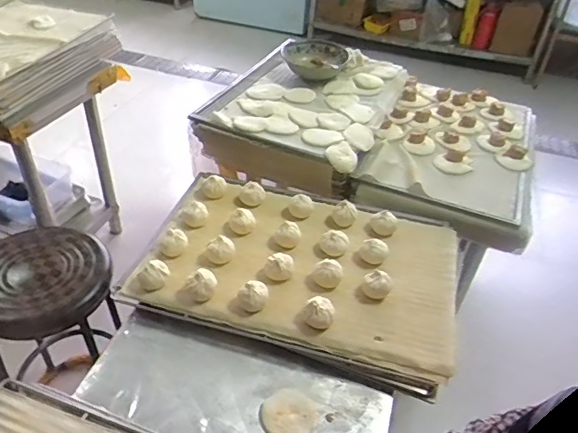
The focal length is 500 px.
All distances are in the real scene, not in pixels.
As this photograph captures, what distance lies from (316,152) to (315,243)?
0.794 feet

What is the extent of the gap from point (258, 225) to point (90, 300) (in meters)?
0.424

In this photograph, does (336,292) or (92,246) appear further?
(92,246)

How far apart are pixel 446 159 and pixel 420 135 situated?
103 millimetres

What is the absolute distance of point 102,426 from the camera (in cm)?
74.2

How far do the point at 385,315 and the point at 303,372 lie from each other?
181mm

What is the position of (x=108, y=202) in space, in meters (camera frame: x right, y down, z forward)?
(-0.714, -0.055, 1.989)

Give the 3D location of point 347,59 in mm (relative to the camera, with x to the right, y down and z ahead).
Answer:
(176, -472, 1510)

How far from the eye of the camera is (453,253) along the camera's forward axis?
109.6 cm

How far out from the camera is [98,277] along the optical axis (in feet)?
3.830

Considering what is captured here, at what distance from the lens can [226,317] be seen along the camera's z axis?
88.9 cm

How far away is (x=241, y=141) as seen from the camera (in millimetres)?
1232

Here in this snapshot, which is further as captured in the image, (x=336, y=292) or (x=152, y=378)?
(x=336, y=292)

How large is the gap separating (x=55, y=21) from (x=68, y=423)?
1442mm

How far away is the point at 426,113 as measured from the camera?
1.492 metres

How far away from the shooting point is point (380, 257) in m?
1.030

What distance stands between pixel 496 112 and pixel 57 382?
5.067ft

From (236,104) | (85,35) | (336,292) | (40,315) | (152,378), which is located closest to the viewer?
(152,378)

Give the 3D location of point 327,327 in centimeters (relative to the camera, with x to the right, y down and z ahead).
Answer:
(6.7, 19.4, 87.3)

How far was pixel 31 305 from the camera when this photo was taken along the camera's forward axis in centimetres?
108.9

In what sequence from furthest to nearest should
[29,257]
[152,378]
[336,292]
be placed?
[29,257]
[336,292]
[152,378]

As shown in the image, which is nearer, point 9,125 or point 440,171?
point 440,171

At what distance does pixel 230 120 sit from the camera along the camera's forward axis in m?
1.258
